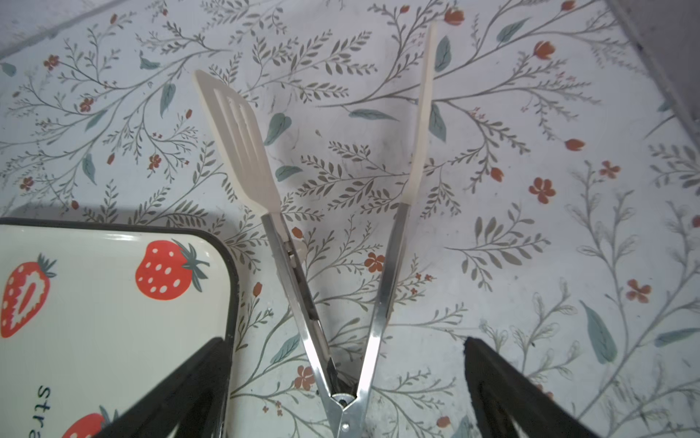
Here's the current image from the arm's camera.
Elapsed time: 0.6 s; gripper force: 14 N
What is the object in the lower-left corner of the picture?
A white tray with strawberry decorations
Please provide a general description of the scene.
A pair of open tongs with metal arms and pale cream ends lies on a light surface patterned with leafy vines and small reddish-brown flowers. To its left is part of a white tray with a dark rim, decorated with red strawberries. Two dark, blurred gripper fingers extend into view from the bottom edge.
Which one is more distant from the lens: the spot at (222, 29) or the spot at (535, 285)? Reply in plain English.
The spot at (222, 29) is the farther one.
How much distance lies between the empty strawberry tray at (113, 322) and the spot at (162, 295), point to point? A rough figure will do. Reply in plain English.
About 0.05 metres apart.
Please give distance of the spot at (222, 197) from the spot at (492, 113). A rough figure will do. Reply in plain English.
It's about 0.23 metres.
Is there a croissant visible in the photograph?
No, there is no croissant visible.
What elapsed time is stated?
0.6 s
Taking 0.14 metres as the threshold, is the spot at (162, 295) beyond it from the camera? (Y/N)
Y.
